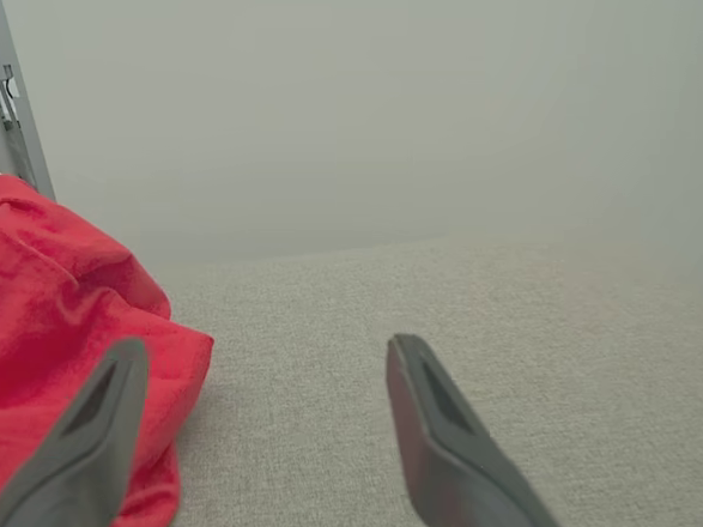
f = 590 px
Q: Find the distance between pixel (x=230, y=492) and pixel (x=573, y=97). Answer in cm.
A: 65.0 cm
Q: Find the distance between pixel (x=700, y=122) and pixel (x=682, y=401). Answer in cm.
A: 58.2 cm
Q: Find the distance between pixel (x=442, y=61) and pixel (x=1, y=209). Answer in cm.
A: 56.2 cm
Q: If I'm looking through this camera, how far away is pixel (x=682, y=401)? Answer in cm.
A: 30.7 cm
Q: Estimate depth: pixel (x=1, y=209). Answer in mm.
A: 229 mm
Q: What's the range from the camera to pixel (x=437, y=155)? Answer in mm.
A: 740 mm
